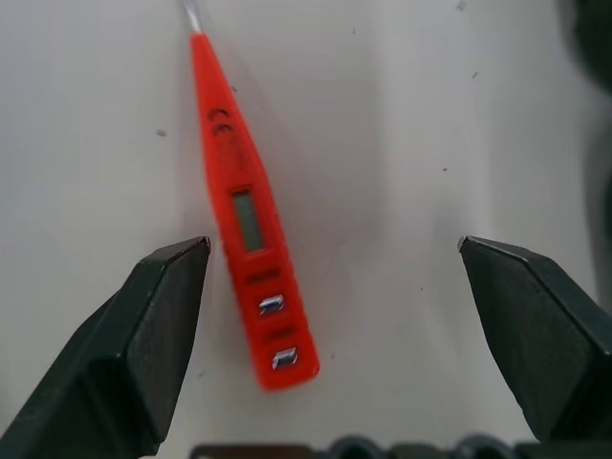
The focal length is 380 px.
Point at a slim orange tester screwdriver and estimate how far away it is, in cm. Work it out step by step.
Pixel: (243, 209)
Endpoints: (211, 200), (268, 185)
Apparent size = √((268 - 211)² + (200 - 185)²) = 59 px
Physical size ≈ 1.7 cm
Distance from the camera = focal length × physical size / apparent size = 380 × 1.7 / 59 = 10.9 cm
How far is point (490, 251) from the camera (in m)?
0.089
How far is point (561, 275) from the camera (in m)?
0.071
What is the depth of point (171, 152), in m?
0.117
